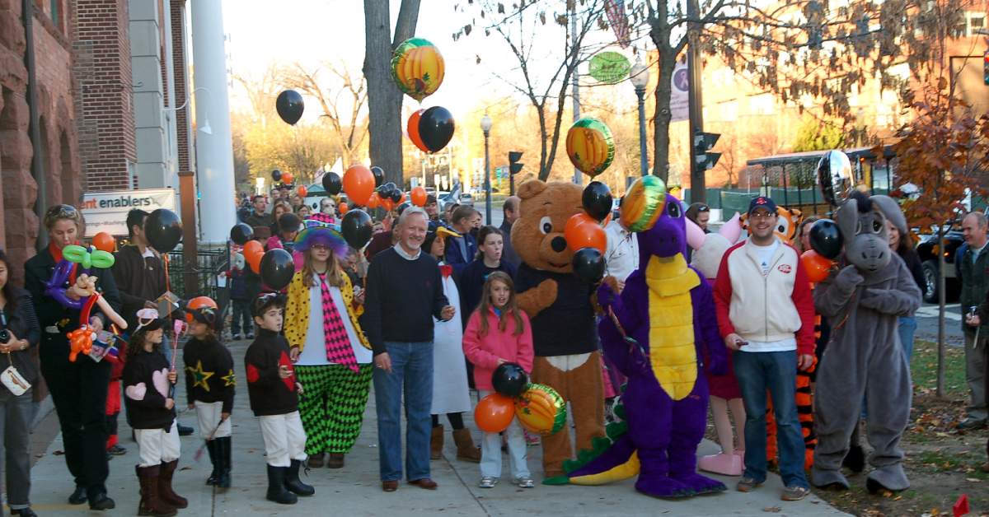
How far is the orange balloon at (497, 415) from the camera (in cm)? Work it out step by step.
Opposite edges: (473, 413), (515, 413)
True span ≈ 27.2 cm
Span in pixels = 515 - 473 = 42 px
Focal length ≈ 1100 px
Distance from the camera = focal length × true span / span in pixels = 1100 × 27.2 / 42 = 712.4 cm
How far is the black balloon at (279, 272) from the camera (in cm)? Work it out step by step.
Opposite edges: (277, 248), (277, 291)
True span ≈ 30.8 cm
Span in pixels = 291 - 248 = 43 px
Distance from the camera = focal length × true span / span in pixels = 1100 × 30.8 / 43 = 787.9 cm
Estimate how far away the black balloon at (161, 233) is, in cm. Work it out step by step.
Opposite edges: (163, 208), (163, 253)
True span ≈ 33.9 cm
Span in pixels = 253 - 208 = 45 px
Distance from the camera = focal length × true span / span in pixels = 1100 × 33.9 / 45 = 828.7 cm
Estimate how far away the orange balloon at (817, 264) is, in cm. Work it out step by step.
Opposite edges: (800, 257), (829, 274)
True span ≈ 22.2 cm
Span in pixels = √((829 - 800)² + (274 - 257)²) = 34 px
Distance from the camera = focal length × true span / span in pixels = 1100 × 22.2 / 34 = 718.2 cm
